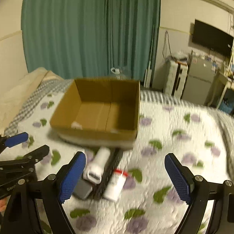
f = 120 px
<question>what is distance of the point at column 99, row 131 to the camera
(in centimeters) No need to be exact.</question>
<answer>About 24 centimeters from the camera.</answer>
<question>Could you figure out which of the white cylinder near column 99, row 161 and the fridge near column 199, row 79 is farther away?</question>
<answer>The fridge sits farther back.</answer>
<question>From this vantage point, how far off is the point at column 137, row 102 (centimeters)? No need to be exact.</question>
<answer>It's about 32 centimeters away.</answer>
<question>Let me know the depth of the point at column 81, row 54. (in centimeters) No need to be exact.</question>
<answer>About 142 centimeters.</answer>
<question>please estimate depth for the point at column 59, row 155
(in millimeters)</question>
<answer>The camera is 279 millimeters from the point at column 59, row 155.</answer>
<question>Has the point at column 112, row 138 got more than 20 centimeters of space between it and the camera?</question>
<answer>Yes.</answer>
